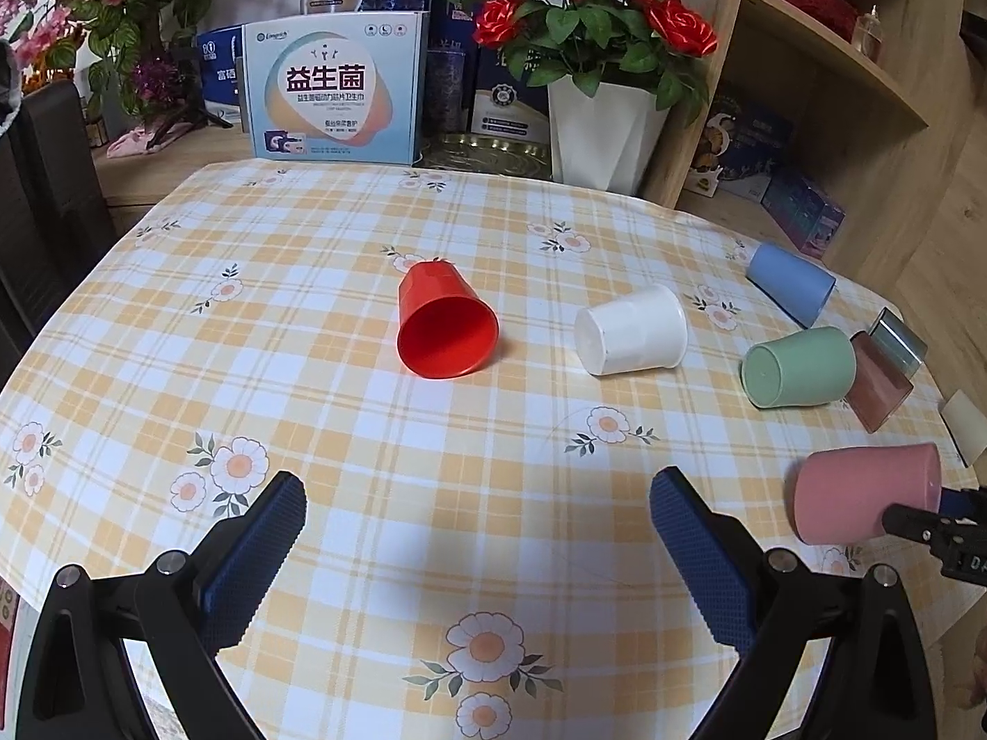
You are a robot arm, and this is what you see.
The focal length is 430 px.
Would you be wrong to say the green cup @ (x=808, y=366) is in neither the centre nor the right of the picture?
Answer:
yes
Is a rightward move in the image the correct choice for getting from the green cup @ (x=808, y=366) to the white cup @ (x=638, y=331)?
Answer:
no
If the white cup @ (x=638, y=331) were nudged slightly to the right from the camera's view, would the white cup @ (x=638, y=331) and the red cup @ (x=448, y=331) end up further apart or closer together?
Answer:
further apart
